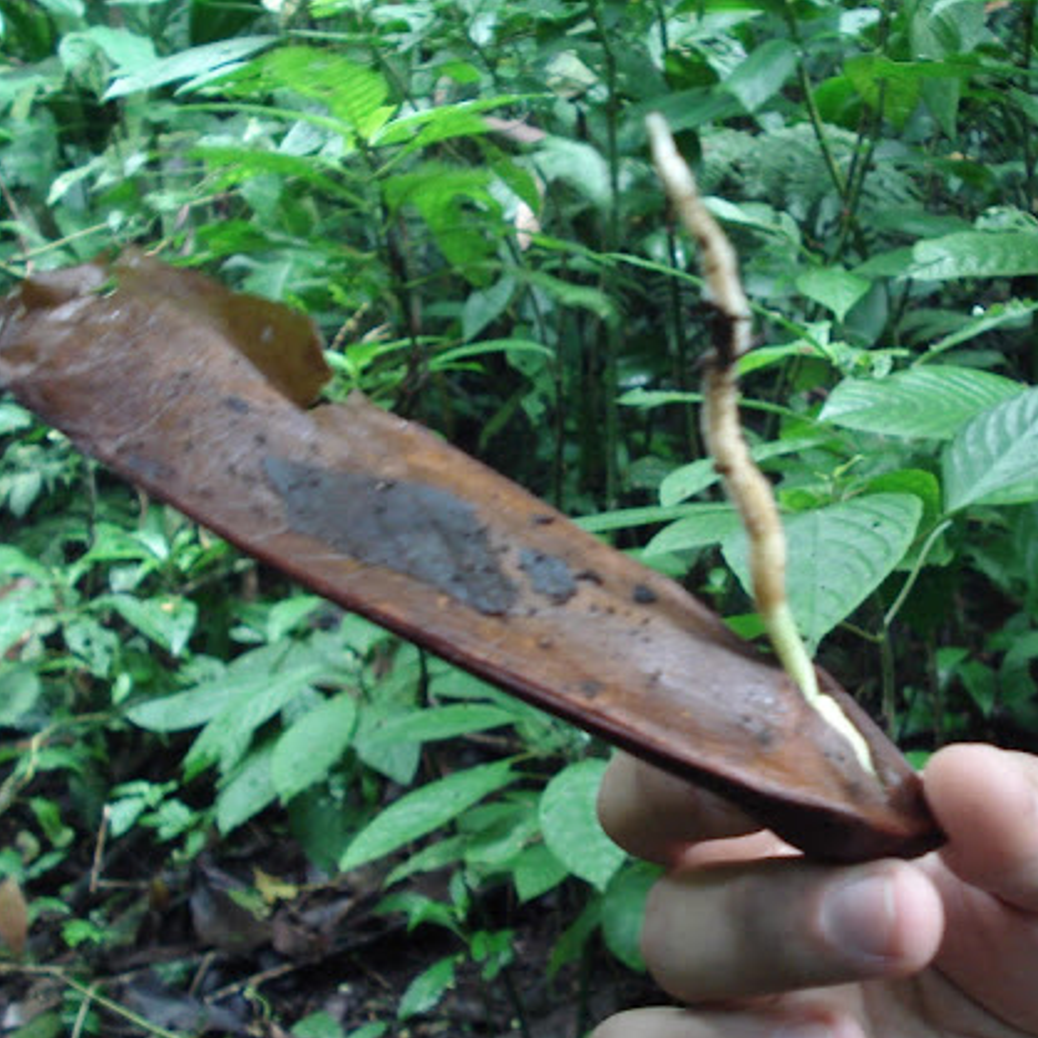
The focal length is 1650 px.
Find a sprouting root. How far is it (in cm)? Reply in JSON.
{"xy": [731, 433], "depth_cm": 32.5}
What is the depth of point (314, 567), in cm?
32.5
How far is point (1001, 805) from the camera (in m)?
0.37
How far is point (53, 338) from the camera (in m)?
0.35
